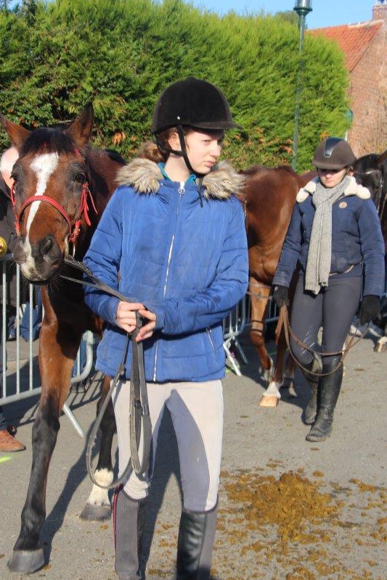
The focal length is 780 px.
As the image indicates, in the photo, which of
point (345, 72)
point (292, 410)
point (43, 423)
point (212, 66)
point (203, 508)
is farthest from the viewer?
point (345, 72)

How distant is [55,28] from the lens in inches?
366

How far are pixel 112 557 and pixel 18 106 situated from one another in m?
6.32

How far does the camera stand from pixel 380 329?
11075 mm

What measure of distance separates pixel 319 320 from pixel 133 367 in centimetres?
347

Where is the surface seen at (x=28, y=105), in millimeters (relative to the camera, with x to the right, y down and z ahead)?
(-1906, -2137, 8988)

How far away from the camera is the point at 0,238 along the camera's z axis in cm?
585

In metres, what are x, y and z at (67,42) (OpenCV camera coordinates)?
(-1.51, -2.97, 9.33)

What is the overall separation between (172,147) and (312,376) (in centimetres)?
364

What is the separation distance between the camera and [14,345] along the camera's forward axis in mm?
9065

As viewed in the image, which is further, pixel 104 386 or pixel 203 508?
pixel 104 386

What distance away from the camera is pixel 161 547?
13.3ft

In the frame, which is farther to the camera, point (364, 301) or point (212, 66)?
point (212, 66)

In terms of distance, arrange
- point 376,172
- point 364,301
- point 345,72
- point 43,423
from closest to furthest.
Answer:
point 43,423 < point 364,301 < point 376,172 < point 345,72

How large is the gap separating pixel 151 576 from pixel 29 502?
2.31 feet

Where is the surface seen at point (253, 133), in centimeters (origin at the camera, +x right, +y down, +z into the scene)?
(98, -257, 1284)

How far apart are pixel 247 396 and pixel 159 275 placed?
454cm

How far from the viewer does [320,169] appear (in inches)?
236

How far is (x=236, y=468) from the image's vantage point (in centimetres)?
533

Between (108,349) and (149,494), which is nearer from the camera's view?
(108,349)

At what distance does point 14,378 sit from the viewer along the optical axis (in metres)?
7.52

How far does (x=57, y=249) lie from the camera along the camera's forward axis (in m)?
3.48

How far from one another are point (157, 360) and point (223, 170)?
844mm
